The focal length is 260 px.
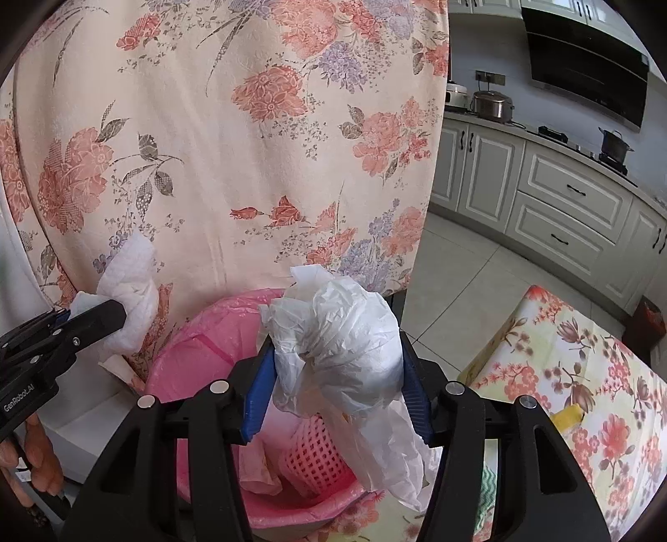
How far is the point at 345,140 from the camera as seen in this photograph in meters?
0.331

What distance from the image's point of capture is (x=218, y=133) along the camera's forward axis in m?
0.225

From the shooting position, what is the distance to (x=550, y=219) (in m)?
1.081

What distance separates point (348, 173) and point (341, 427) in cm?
33.9

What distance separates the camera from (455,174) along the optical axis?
1.484 metres

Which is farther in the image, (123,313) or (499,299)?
(499,299)

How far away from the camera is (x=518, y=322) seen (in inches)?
11.84

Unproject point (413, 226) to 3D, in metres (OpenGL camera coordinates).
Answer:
(0.173, 0.110, -0.545)

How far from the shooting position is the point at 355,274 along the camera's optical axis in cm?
48.4

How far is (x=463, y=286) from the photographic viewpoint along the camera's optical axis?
1.224 metres

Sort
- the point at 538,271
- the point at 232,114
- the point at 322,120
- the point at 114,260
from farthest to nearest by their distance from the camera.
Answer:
1. the point at 538,271
2. the point at 322,120
3. the point at 232,114
4. the point at 114,260

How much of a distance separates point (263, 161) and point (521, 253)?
5.507 feet

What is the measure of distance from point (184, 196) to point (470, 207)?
1.721 meters

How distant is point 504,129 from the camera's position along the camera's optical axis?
1055 mm

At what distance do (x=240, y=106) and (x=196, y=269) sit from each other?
0.200 m

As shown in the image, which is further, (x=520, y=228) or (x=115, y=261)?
(x=520, y=228)

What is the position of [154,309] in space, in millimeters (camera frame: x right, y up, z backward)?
(-113, -21, -132)
